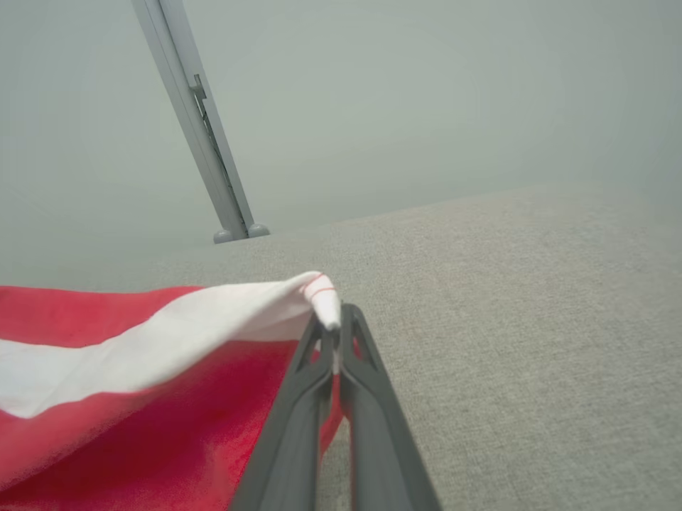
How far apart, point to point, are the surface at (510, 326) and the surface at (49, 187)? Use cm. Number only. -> 78.3
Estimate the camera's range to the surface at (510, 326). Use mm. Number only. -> 204
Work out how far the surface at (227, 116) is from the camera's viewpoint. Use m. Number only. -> 0.597
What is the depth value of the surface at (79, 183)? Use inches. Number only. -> 24.8
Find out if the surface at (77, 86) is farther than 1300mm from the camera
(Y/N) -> N
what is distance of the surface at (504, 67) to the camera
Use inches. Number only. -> 23.0
